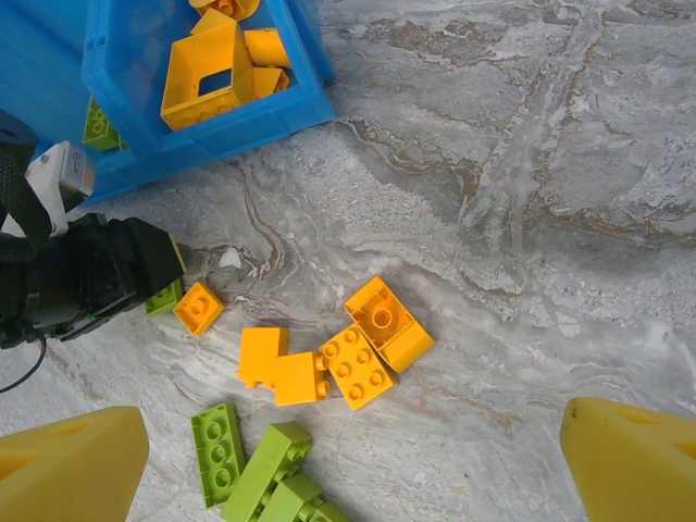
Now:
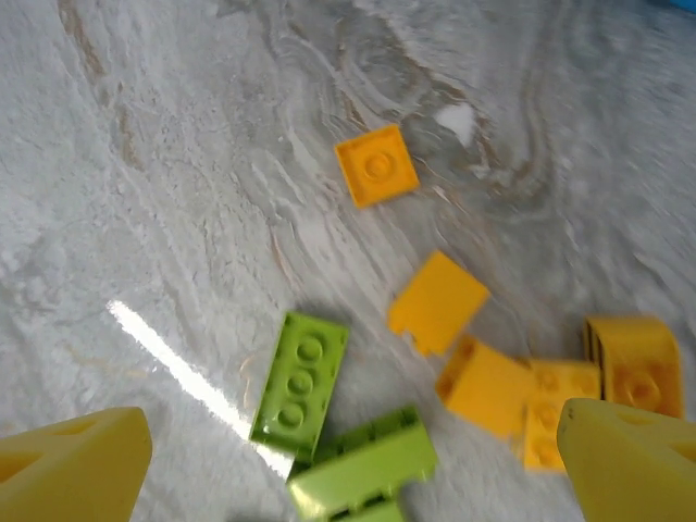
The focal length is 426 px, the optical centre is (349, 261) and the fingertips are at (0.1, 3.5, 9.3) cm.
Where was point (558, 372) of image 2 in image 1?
[336, 340]
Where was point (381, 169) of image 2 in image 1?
[199, 307]
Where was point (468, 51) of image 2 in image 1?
[217, 225]
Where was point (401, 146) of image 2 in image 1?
[203, 291]
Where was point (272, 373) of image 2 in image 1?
[201, 459]
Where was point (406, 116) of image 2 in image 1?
[206, 276]
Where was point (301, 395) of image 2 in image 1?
[222, 460]
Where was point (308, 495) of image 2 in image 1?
[236, 514]
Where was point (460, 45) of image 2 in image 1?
[213, 225]
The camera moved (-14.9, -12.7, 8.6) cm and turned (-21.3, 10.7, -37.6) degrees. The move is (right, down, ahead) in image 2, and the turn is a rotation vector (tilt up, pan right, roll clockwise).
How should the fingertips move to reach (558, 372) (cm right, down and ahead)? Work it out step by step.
Match in image 1: (336, 340)
Lens distortion: small
With the camera's turn undone = (336, 340) rotated by (21.3, -10.7, 37.6) degrees = (264, 139)
Shift in x = 264 - 558 = -294 px
Pixels from centre = 264 - 349 = -85 px
Depth = (focal length · move right - pixels from centre · move ahead) / shift = (426 · (-14.9) - (-85) · 8.6) / (-294) = (-6347.4 - (-731)) / (-294) = -5616.4 / (-294) = 19.1 cm
Right of the camera = (x - centre x) · depth / focal length = (558 - 349) · 19.1 / 426 = 9.4 cm
Down from the camera = (y - centre y) · depth / focal length = (372 - 261) · 19.1 / 426 = 5.0 cm
From the fingertips = (right, down, depth) - fingertips = (9.4, 5.0, 19.1) - (0.1, 3.5, 9.3) = (9.3, 1.5, 9.8) cm
Between the fingers? no
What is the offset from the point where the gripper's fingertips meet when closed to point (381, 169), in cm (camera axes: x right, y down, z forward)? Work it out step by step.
Match in image 1: (199, 307)
Lens distortion: small
With the camera's turn undone = (199, 307) rotated by (21.3, -10.7, 37.6) degrees = (151, 4)
Shift in x = 151 - 381 = -230 px
Pixels from centre = 151 - 349 = -198 px
Depth = (focal length · move right - pixels from centre · move ahead) / shift = (426 · (-14.9) - (-198) · 8.6) / (-230) = (-6347.4 - (-1702.8)) / (-230) = -4644.6 / (-230) = 20.2 cm
Right of the camera = (x - centre x) · depth / focal length = (381 - 349) · 20.2 / 426 = 1.5 cm
Down from the camera = (y - centre y) · depth / focal length = (169 - 261) · 20.2 / 426 = -4.4 cm
From the fingertips = (right, down, depth) - fingertips = (1.5, -4.4, 20.2) - (0.1, 3.5, 9.3) = (1.4, -7.9, 10.9) cm
Between the fingers? no
